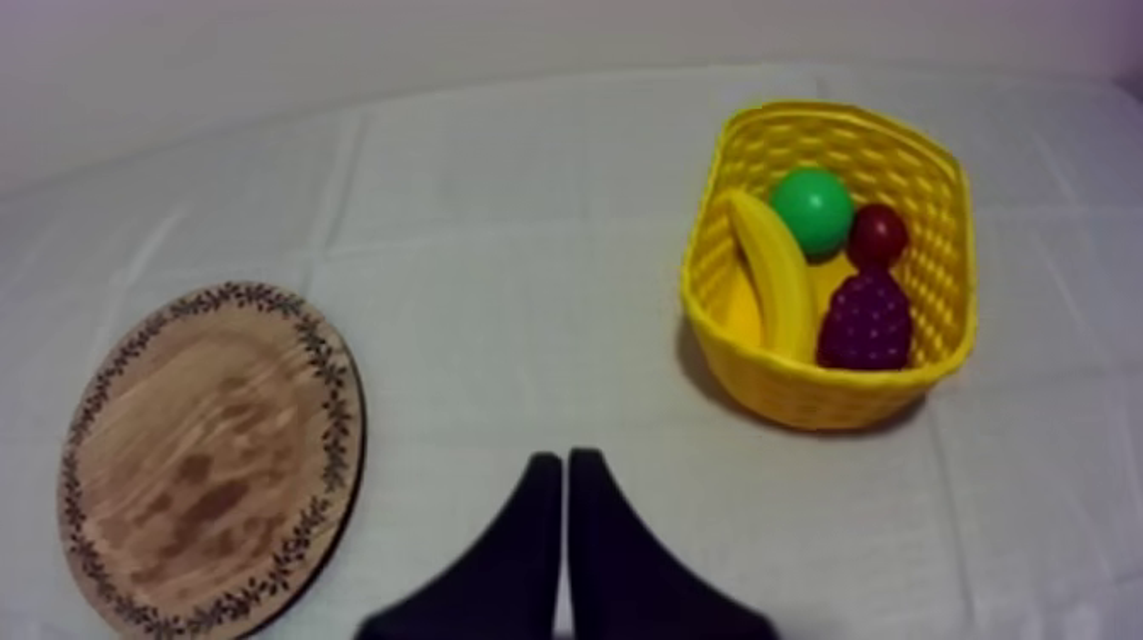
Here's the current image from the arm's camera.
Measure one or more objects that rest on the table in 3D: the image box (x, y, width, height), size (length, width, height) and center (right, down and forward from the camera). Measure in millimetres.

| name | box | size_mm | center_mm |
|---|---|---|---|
| yellow woven basket | [680, 102, 296, 329] | [226, 183, 104] | [173, -36, 419] |

